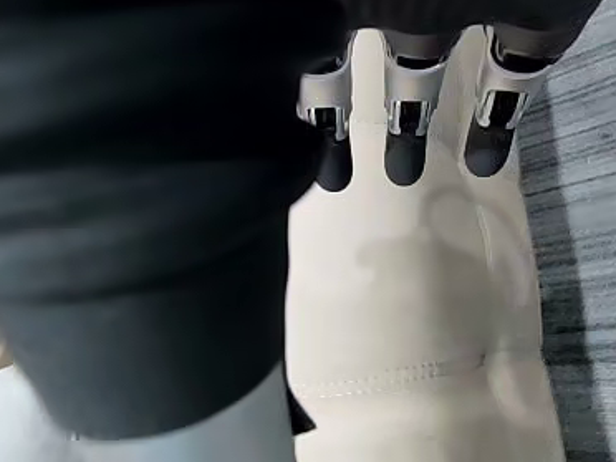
Let me know the depth of the point at x=394, y=168. (in inches)
Answer: 7.7 inches.
From where this photo was taken, how far away is the point at x=254, y=350 (inches)?
Answer: 2.6 inches.
From the camera, how far is the point at x=476, y=0 (inches)?
Answer: 3.1 inches.
How far does the point at x=439, y=77 sit from the point at x=525, y=192 (inches)?
Answer: 20.2 inches.
Find the real distance, not the image one, between the point at x=394, y=168 and the point at x=391, y=454. (in inches)
Answer: 8.5 inches.
Camera distance of the point at x=439, y=77 (inches)?
Answer: 6.0 inches.
